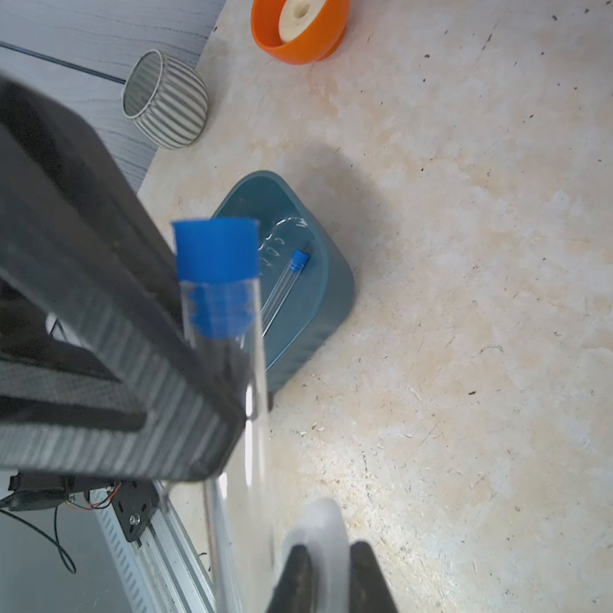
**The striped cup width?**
Close to 0.109 metres.

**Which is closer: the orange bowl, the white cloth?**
The closer one is the white cloth.

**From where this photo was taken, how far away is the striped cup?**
Looks like 0.461 metres.

